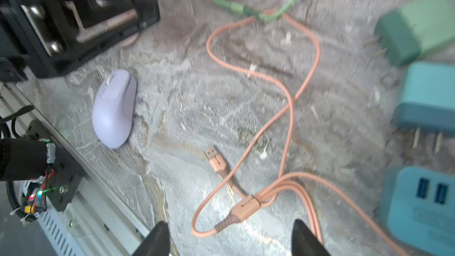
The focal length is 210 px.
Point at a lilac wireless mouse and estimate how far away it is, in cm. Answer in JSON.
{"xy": [115, 110], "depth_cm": 29.6}
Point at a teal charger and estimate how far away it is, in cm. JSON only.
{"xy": [438, 99], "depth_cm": 15.7}
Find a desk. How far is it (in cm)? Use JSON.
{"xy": [268, 240], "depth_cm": 21.0}
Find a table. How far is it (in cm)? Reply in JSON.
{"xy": [190, 96], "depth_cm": 28.5}
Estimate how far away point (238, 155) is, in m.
0.240
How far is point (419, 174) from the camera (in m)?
0.150
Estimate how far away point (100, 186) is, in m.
0.322
